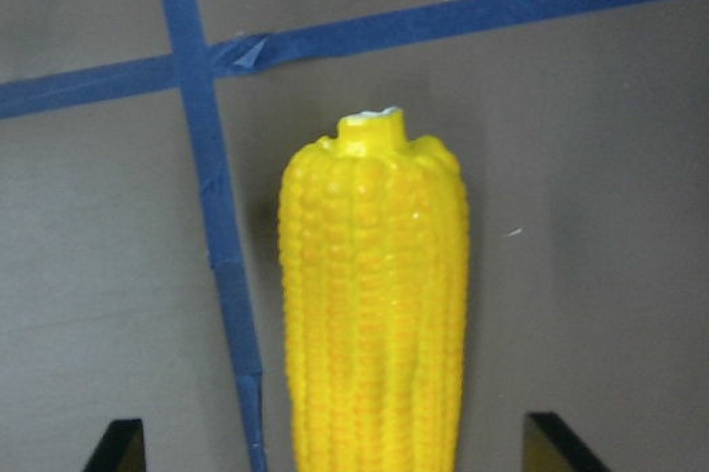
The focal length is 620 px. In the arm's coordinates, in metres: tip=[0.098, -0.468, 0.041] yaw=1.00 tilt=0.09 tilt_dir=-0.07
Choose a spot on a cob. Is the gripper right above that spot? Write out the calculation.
Cob: at (375, 337)
Where the gripper would land: (327, 417)
Error right in the picture ≈ 0.012 m
Error up in the picture ≈ 0.024 m
Picture right, in the arm's axes = (cos(yaw), sin(yaw)) = (cos(1.00), sin(1.00)) = (0.540, 0.841)
Picture up, in the arm's axes = (-sin(yaw), cos(yaw)) = (-0.841, 0.540)
Move = error right × picture right + error up × picture up = 0.012 × (0.540, 0.841) + 0.024 × (-0.841, 0.540) = (-0.014, 0.023) m
Target = tip + move = (0.098, -0.468) + (-0.014, 0.023) = (0.084, -0.445) m
Distance to move = √((-0.014)² + 0.023²) = 0.027 m
Lined up (within 0.02 m)? 0.027 ≥ 0.02, so no
